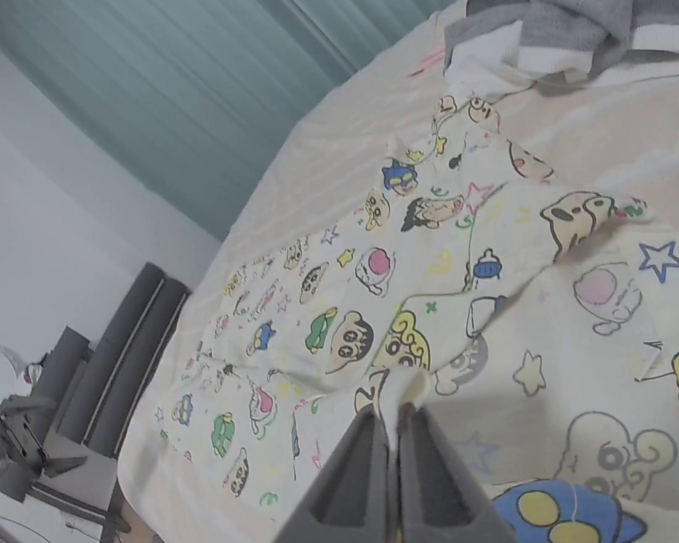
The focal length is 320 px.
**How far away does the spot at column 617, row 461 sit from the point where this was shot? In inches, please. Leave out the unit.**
3.2

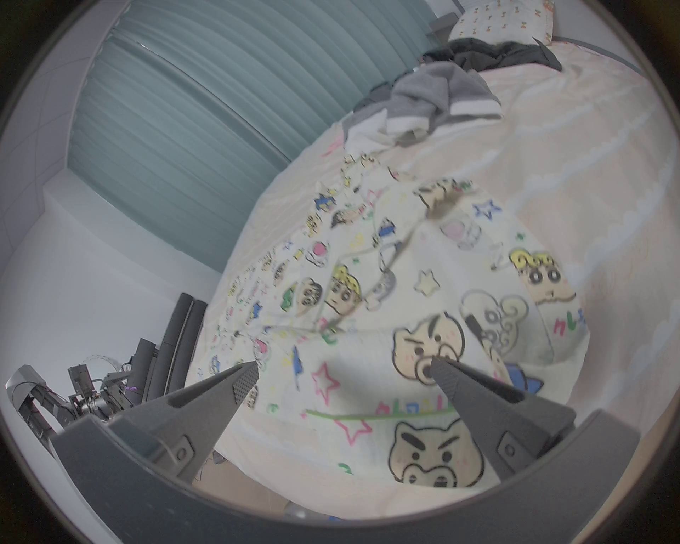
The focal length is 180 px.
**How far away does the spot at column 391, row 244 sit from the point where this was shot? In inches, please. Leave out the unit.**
6.4

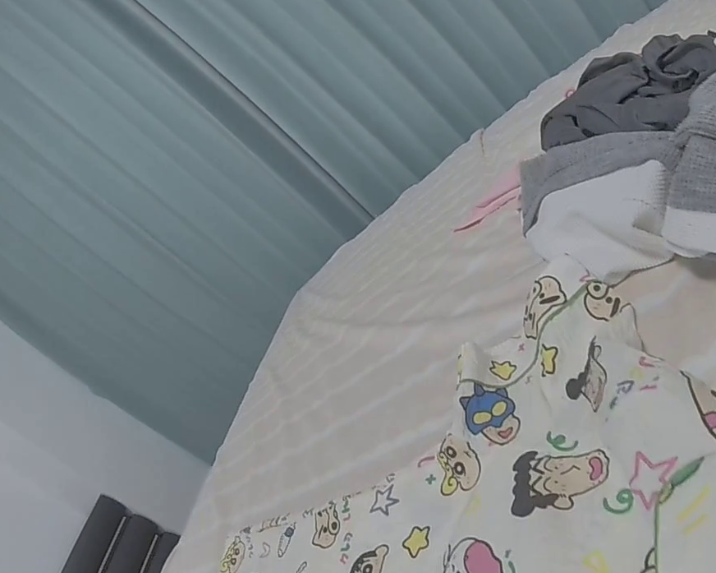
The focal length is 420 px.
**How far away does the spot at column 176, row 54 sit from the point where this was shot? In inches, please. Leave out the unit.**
55.2

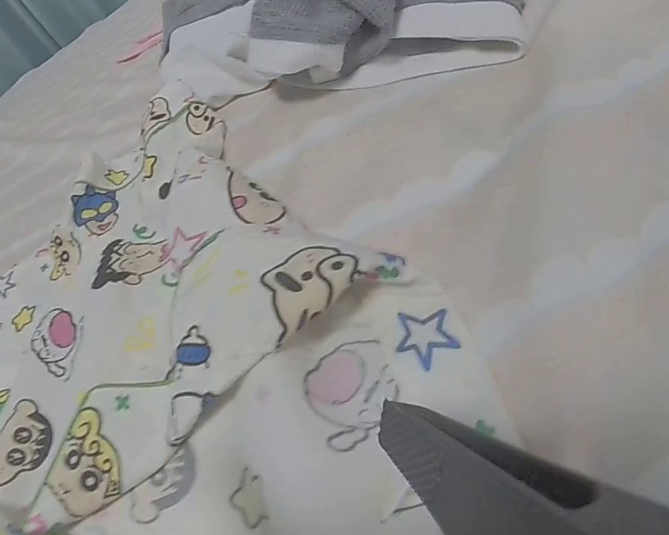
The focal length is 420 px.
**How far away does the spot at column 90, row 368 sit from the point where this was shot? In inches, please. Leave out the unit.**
8.0

